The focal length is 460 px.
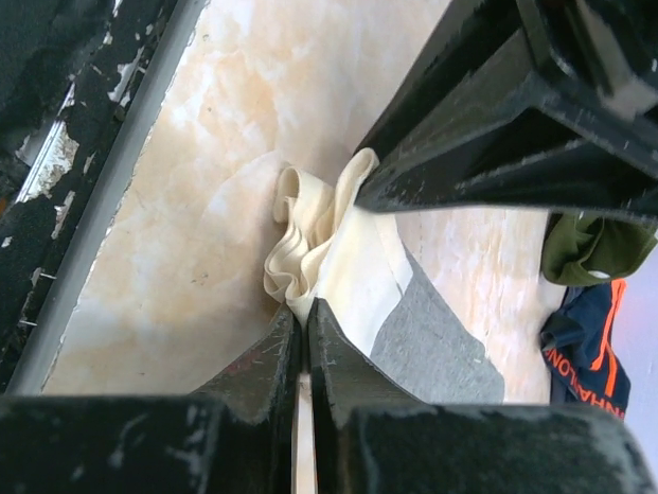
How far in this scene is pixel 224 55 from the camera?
0.430 feet

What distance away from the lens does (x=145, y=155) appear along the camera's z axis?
11.6cm

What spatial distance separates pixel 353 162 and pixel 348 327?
65 millimetres

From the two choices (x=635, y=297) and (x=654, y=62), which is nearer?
(x=654, y=62)

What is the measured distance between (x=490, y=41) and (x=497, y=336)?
27.1cm

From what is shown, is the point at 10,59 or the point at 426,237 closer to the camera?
the point at 10,59

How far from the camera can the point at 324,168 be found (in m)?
0.172

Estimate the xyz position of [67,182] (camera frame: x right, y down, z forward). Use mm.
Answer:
(-58, -14, 100)

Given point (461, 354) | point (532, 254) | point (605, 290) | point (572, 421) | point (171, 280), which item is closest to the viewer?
point (572, 421)

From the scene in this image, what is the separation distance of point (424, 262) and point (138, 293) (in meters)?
0.162

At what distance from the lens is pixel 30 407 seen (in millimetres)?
33

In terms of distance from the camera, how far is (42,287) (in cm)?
9.9

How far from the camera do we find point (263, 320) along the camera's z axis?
0.510 feet

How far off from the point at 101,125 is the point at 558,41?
0.341 feet

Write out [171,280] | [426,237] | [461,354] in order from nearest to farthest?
[171,280], [426,237], [461,354]

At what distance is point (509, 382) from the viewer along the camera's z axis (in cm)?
40.1

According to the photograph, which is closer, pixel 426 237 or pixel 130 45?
pixel 130 45

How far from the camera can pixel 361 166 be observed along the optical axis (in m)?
0.161

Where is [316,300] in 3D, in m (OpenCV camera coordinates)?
(-0.004, 0.016, 0.141)

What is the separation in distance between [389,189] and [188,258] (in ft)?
0.228

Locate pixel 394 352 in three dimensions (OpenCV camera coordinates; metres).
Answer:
(0.032, 0.051, 0.223)

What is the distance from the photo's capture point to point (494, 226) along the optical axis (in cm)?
32.4

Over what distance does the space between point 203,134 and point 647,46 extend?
10.5cm
